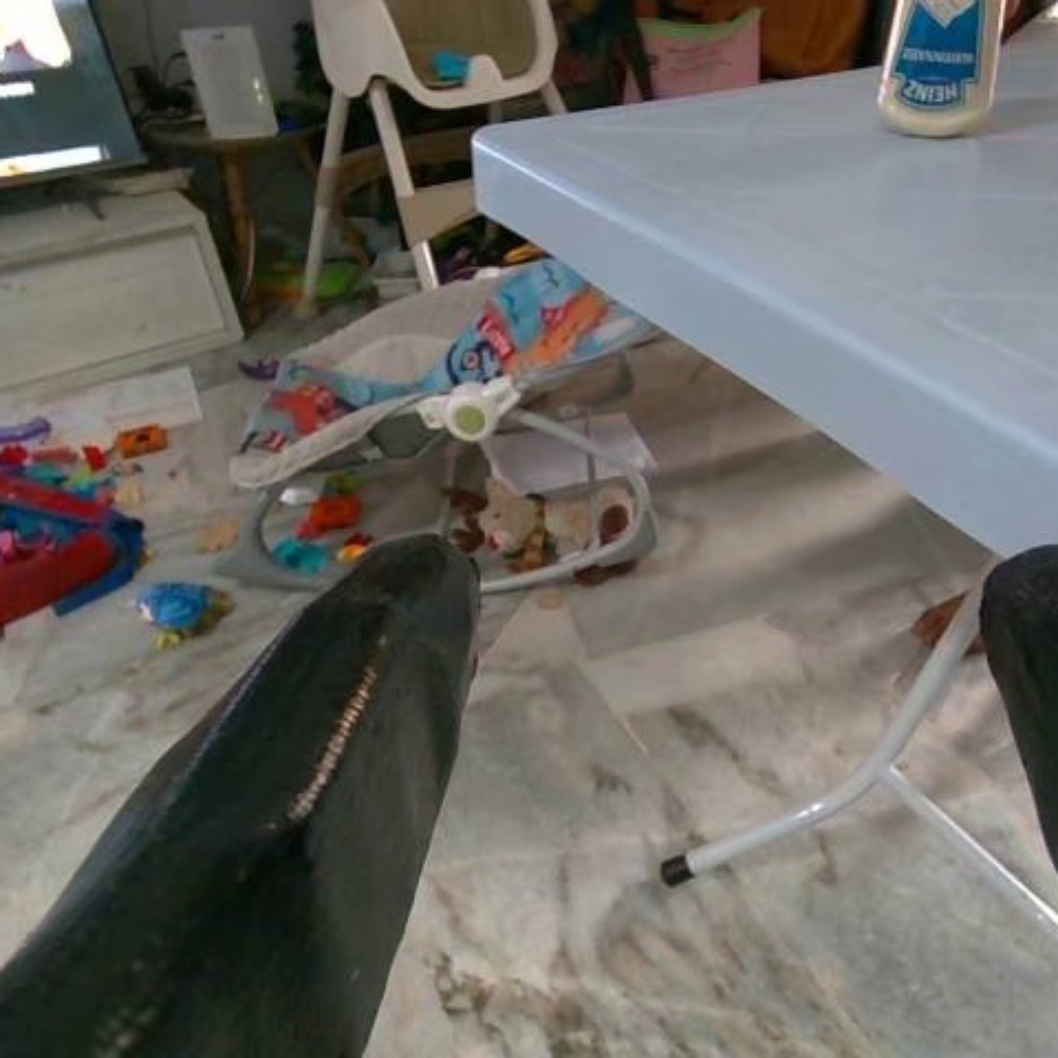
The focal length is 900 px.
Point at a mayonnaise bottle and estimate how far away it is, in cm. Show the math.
Position in the image: (942, 62)
Edges: (883, 60), (997, 73)
Span in pixels = √((997 − 883)² + (73 − 60)²) = 115 px
Actual span ≈ 5.9 cm
Distance = focal length × actual span / span in pixels = 900 × 5.9 / 115 = 46.2 cm
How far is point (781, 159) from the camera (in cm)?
47.0
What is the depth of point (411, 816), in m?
0.079
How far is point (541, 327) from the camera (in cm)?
137.8
